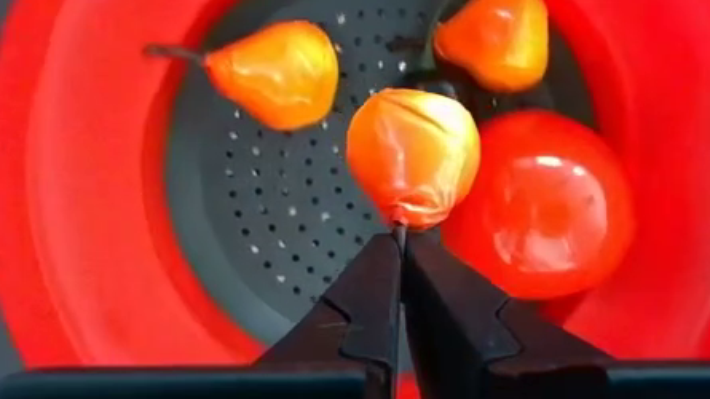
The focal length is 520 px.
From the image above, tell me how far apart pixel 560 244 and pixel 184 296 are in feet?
0.346

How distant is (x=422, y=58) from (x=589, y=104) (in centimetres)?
5.3

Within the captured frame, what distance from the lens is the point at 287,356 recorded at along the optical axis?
0.200 ft

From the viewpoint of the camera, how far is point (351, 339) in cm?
6.5

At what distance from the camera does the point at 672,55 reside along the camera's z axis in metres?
0.131

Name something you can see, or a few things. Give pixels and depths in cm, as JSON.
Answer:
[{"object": "small orange fruit", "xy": [410, 154], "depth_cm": 10.4}, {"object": "red round fruit", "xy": [546, 214], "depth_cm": 13.6}]

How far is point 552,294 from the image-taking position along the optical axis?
0.486 feet

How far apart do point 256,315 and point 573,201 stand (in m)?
0.104

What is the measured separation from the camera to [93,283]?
12.4 centimetres

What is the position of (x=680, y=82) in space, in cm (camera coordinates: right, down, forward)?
(8.5, -3.1, 13.3)

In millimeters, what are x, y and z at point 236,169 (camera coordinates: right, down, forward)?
(-37, -10, 166)

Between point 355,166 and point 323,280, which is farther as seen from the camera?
point 323,280

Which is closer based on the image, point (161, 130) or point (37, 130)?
point (37, 130)

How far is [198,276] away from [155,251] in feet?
0.067

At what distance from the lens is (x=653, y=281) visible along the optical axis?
144 millimetres

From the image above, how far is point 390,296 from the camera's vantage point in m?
0.077

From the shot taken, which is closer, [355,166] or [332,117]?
[355,166]

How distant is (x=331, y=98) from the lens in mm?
147
